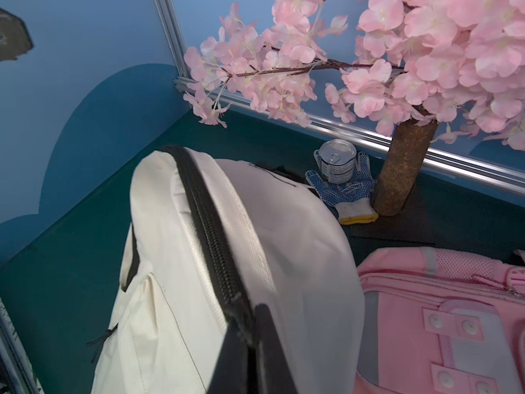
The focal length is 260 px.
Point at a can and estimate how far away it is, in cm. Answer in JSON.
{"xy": [334, 156], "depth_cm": 57.4}
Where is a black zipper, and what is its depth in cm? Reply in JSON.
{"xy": [235, 305], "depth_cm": 8.7}
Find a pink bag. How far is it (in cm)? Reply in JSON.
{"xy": [483, 337], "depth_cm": 31.0}
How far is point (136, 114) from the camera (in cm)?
79.6
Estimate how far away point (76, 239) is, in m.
0.614
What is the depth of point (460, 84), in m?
0.245
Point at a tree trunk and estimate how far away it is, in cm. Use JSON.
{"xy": [412, 137], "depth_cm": 38.2}
